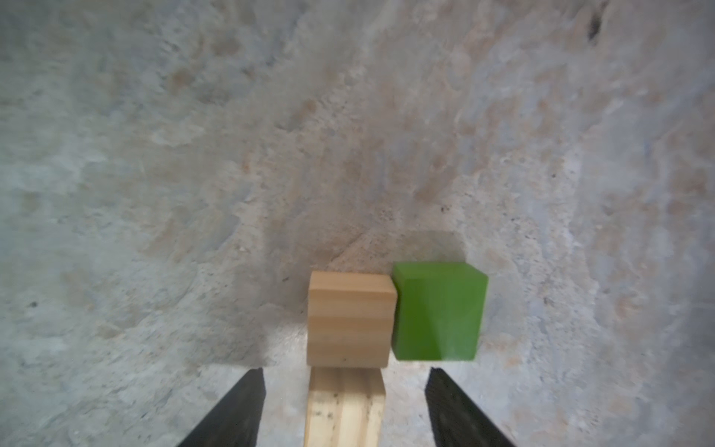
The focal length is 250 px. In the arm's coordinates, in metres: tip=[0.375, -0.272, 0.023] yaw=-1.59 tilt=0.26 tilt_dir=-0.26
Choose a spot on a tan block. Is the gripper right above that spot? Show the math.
Tan block: at (346, 392)
Going straight down, the gripper lands at: (343, 382)
Offset right in the image ~ 0.002 m
Offset up in the image ~ -0.004 m
Image right, in the arm's axes = (cos(yaw), sin(yaw)) = (cos(-1.59), sin(-1.59)) = (-0.019, -1.000)
Image up, in the arm's axes = (-sin(yaw), cos(yaw)) = (1.000, -0.019)
Move = offset right * image right + offset up * image up = 0.002 * (-0.019, -1.000) + (-0.004) * (1.000, -0.019) = (-0.004, -0.002) m
Goal = tip + move = (0.375, -0.272) + (-0.004, -0.002) = (0.371, -0.274) m
Length of the move = sqrt((-0.004)**2 + (-0.002)**2) = 0.004 m
Lined up (within 0.02 m)? 0.004 < 0.02, so yes
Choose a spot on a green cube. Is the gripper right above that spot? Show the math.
Green cube: at (440, 289)
Going straight down, the gripper lands at: (343, 382)
Offset right in the image ~ 0.033 m
Offset up in the image ~ 0.035 m
Image right, in the arm's axes = (cos(yaw), sin(yaw)) = (cos(-1.59), sin(-1.59)) = (-0.019, -1.000)
Image up, in the arm's axes = (-sin(yaw), cos(yaw)) = (1.000, -0.019)
Move = offset right * image right + offset up * image up = 0.033 * (-0.019, -1.000) + 0.035 * (1.000, -0.019) = (0.034, -0.034) m
Goal = tip + move = (0.375, -0.272) + (0.034, -0.034) = (0.409, -0.306) m
Length of the move = sqrt(0.034**2 + (-0.034)**2) = 0.048 m
Lined up (within 0.02 m)? 0.048 >= 0.02, so no
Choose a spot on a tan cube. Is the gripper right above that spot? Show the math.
Tan cube: at (351, 300)
Going straight down, the gripper lands at: (343, 382)
Offset right in the image ~ 0.003 m
Offset up in the image ~ 0.032 m
Image right, in the arm's axes = (cos(yaw), sin(yaw)) = (cos(-1.59), sin(-1.59)) = (-0.019, -1.000)
Image up, in the arm's axes = (-sin(yaw), cos(yaw)) = (1.000, -0.019)
Move = offset right * image right + offset up * image up = 0.003 * (-0.019, -1.000) + 0.032 * (1.000, -0.019) = (0.032, -0.004) m
Goal = tip + move = (0.375, -0.272) + (0.032, -0.004) = (0.407, -0.276) m
Length of the move = sqrt(0.032**2 + (-0.004)**2) = 0.032 m
Lined up (within 0.02 m)? 0.032 >= 0.02, so no
